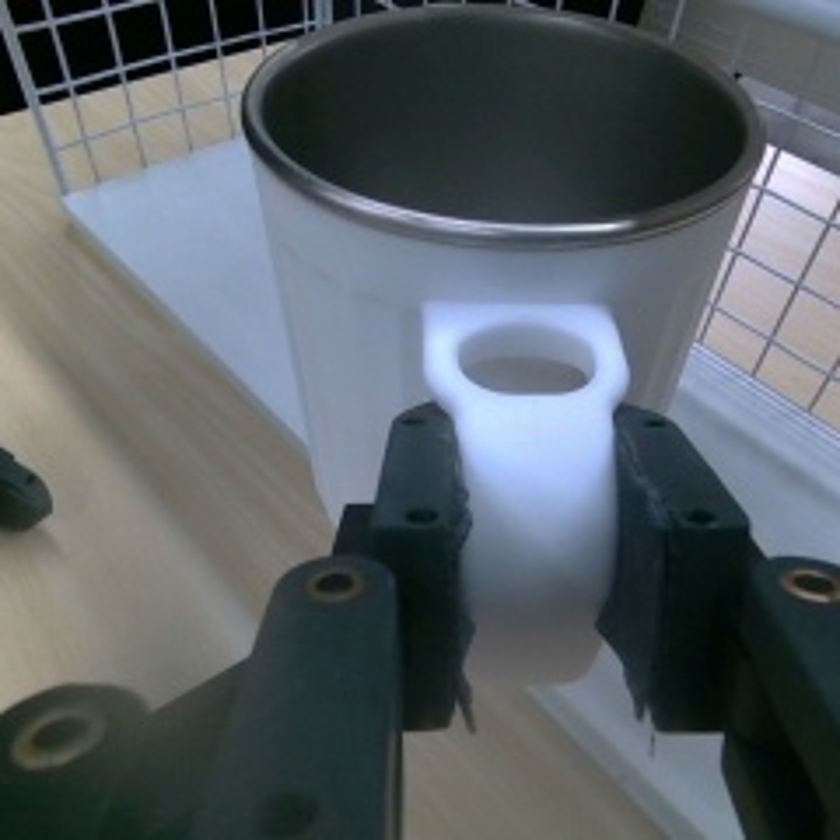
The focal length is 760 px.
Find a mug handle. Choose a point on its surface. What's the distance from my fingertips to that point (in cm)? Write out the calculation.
Where the fingertips would meet: at (520, 463), depth ≈ 11.2 cm
Mug handle: at (540, 502), depth ≈ 8.8 cm
Forward = object depth − fingertip depth = 8.8 − 11.2 = -2.4 cm
Right of the fingertips ≈ 0.0 cm
Down from the fingertips ≈ 0.3 cm
Straight-line distance = √(forward² + right² + down²) = √((-2.4)² + 0.0² + 0.3²) = 2.4 cm
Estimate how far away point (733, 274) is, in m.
0.372
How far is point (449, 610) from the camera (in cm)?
7.6
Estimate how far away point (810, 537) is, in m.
0.253
